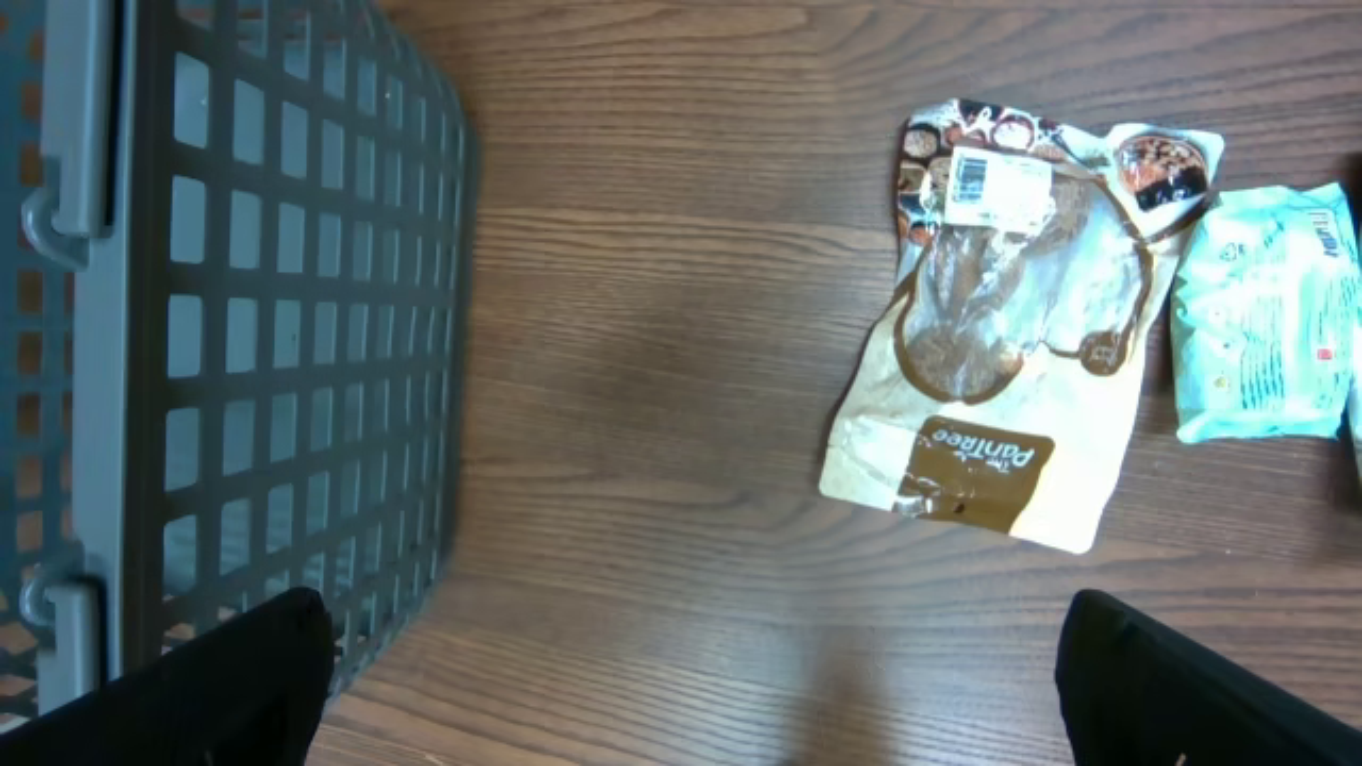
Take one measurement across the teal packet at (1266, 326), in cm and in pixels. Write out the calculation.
Actual size ≈ 12.4 cm
Edges: (1263, 188), (1269, 436)
Size in the image = √((1269 - 1263)² + (436 - 188)²) = 248 px
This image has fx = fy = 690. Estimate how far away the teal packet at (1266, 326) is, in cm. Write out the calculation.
Depth = focal length × actual size / size in the image = 690 × 12.4 / 248 = 34.5 cm
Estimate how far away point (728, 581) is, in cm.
43.1
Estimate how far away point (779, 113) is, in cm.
40.4
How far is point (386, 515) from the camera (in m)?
0.363
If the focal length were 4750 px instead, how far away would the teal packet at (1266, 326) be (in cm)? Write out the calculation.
Depth = focal length × actual size / size in the image = 4750 × 12.4 / 248 = 237.5 cm
